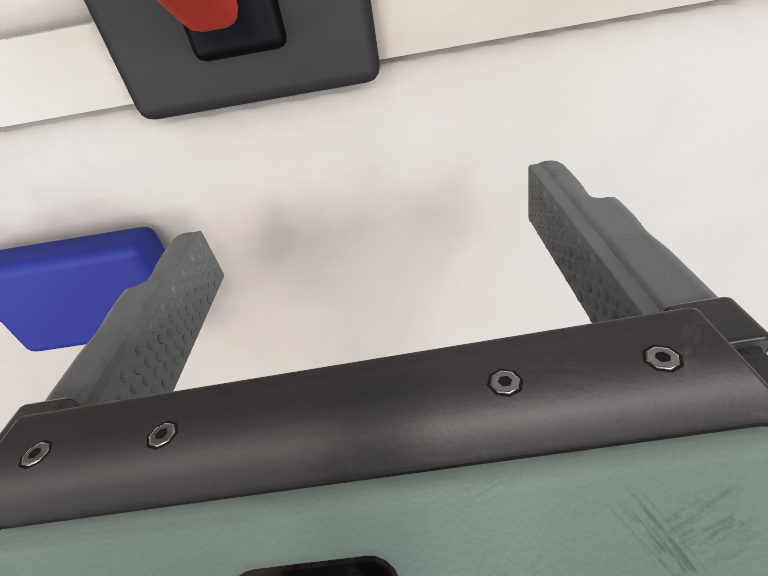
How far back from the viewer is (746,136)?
0.969ft

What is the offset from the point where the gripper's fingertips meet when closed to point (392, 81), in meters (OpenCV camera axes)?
(0.012, -0.102, 0.112)

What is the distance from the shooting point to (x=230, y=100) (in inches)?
9.53

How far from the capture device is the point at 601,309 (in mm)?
99

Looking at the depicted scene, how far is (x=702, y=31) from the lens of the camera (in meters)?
0.254

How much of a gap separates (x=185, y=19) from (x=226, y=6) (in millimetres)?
18

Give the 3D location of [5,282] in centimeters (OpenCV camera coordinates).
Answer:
(-25.8, -0.4, 29.6)

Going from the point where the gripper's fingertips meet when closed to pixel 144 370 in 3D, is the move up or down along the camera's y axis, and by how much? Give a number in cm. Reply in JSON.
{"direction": "down", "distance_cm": 4.3}

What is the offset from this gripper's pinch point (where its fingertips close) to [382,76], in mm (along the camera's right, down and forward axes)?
(6, -104, 110)

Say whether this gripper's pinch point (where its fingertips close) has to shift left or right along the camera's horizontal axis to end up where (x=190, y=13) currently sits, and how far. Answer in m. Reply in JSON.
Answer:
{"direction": "left", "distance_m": 0.070}

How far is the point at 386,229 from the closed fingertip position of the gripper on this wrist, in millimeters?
177

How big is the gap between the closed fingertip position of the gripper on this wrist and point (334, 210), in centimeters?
16.9

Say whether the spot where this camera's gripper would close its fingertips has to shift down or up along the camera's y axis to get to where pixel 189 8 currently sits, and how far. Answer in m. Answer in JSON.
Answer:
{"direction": "up", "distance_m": 0.086}

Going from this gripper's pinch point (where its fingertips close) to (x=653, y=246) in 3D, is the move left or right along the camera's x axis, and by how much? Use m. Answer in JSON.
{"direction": "right", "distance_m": 0.065}

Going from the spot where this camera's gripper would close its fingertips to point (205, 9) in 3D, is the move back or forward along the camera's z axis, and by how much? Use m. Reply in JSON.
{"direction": "forward", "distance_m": 0.021}

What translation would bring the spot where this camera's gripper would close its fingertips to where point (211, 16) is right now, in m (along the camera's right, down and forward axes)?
(-0.064, -0.088, 0.026)

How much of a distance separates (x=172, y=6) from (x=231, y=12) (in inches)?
0.97

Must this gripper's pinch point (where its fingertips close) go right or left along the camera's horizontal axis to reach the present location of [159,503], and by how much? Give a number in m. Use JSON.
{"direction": "left", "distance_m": 0.022}

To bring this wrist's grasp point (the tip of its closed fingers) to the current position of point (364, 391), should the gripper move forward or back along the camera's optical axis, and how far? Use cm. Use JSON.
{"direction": "back", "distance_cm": 8.8}
